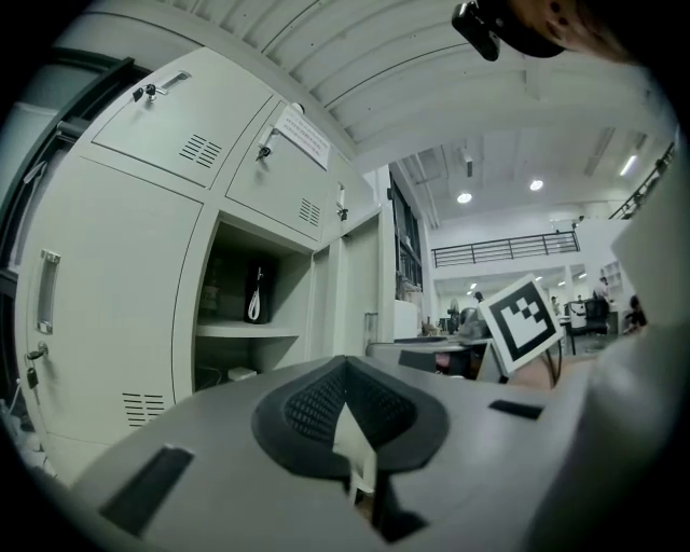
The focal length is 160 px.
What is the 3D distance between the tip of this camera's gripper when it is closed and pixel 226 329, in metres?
0.302

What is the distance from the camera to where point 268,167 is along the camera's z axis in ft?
1.069

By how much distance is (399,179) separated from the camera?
13.207 ft

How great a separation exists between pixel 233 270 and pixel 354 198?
55.1cm

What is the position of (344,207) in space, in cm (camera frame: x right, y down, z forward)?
(0.6, -24.9, 56.1)

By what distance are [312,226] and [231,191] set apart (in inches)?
8.51

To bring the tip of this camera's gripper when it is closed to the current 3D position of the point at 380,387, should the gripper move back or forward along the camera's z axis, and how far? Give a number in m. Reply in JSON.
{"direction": "back", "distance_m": 0.037}

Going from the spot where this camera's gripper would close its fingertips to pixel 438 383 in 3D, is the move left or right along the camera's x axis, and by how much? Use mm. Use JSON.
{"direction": "right", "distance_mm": 39}

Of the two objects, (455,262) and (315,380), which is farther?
(455,262)

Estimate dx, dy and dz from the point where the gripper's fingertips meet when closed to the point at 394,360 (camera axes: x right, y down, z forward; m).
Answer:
(0.046, 0.035, 0.046)

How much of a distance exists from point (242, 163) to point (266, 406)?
0.409 meters

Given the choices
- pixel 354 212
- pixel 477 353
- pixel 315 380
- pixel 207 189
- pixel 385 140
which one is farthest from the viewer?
pixel 385 140

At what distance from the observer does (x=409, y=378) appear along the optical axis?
7.3 centimetres

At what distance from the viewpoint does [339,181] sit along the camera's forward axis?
0.552 meters

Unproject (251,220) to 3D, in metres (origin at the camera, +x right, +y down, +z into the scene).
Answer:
(-0.182, -0.112, 0.293)

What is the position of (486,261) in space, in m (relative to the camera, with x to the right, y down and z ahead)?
(5.017, -0.526, 4.604)

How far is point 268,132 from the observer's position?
319mm

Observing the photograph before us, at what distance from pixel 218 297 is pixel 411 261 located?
14.696 feet

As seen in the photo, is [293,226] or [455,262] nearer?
[293,226]

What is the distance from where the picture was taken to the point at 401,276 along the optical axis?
2257 millimetres

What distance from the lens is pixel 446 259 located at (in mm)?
5485

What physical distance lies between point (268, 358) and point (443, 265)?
649.2cm

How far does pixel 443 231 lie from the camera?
5.656 m

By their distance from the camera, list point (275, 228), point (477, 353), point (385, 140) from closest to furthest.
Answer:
point (477, 353), point (275, 228), point (385, 140)

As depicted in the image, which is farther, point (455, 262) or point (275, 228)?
point (455, 262)

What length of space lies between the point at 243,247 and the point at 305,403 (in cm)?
50.3

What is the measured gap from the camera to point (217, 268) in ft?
1.667
